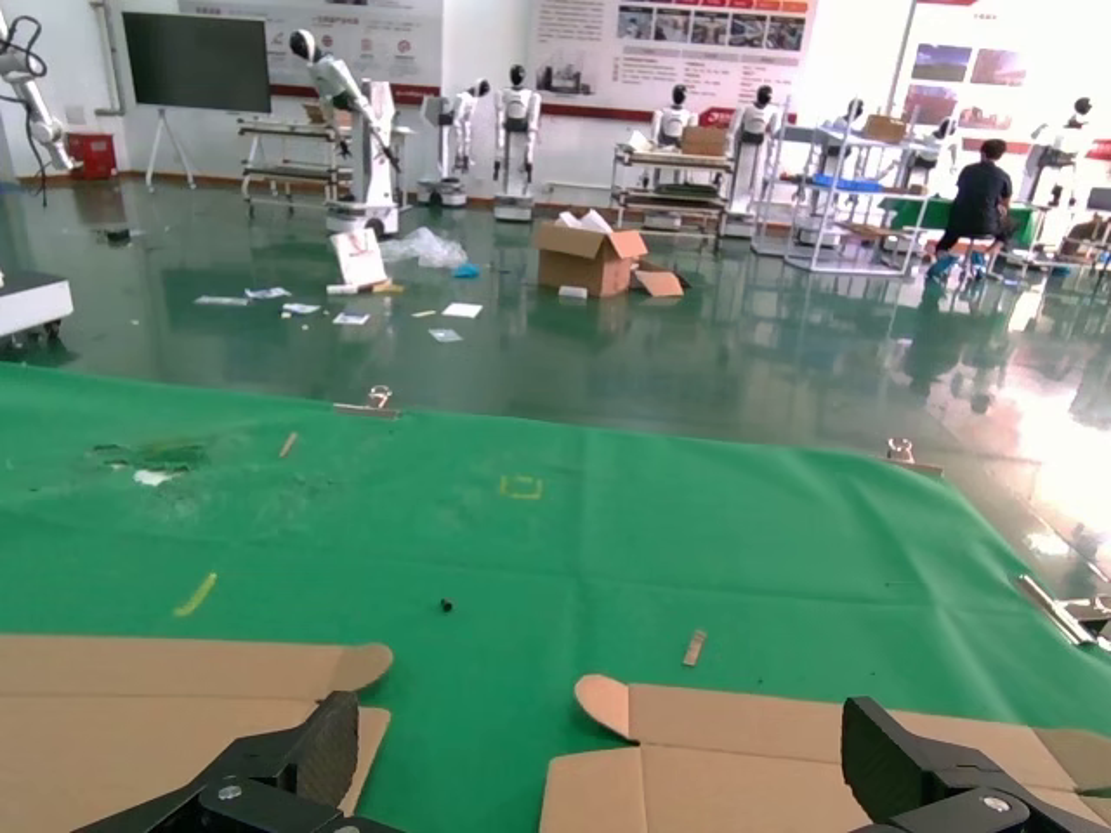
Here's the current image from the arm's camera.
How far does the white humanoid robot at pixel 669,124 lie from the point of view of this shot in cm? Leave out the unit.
564.8
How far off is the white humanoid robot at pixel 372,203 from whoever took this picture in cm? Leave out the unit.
523.3
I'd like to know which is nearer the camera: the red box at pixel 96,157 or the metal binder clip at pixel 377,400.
metal binder clip
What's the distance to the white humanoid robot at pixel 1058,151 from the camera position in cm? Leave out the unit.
512.6
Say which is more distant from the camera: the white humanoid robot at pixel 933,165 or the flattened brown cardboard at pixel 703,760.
white humanoid robot
